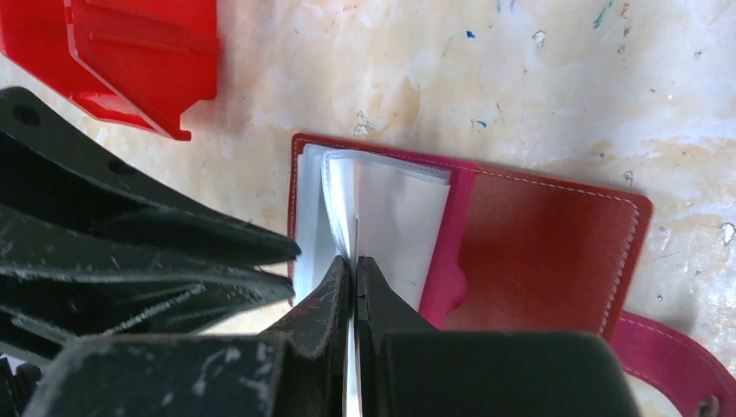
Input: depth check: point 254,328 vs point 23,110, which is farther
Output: Point 254,328
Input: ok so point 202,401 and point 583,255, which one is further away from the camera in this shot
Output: Point 583,255
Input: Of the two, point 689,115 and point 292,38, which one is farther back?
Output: Point 292,38
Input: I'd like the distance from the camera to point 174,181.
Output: 11.4 inches
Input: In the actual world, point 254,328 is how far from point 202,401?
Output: 9.7 inches
